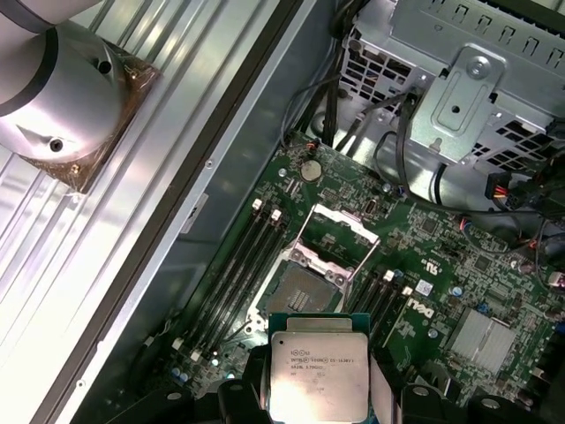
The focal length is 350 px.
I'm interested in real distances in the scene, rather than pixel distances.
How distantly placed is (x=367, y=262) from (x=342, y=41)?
196mm

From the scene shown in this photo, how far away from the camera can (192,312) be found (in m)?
0.33

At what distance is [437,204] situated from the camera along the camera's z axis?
1.056 feet

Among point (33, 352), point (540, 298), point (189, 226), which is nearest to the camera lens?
point (189, 226)

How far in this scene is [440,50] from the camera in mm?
261

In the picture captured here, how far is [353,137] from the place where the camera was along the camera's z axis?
35.6 cm

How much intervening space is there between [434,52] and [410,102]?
38mm

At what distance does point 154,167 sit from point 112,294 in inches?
8.18

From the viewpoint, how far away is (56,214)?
37.3 cm

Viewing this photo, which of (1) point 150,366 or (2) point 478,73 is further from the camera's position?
(1) point 150,366

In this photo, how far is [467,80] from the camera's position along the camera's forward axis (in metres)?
0.26

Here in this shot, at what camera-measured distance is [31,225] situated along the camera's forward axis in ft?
1.23

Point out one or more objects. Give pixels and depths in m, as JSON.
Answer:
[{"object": "cpu cover", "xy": [340, 241], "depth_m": 0.332}]

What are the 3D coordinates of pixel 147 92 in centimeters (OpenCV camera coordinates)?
(-14.3, -13.6, 37.5)

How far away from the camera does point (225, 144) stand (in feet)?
0.64

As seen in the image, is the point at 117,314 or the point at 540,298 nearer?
the point at 117,314

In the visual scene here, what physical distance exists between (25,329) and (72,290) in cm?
6.5

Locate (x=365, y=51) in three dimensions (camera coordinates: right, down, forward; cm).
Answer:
(6.8, -13.4, 27.9)
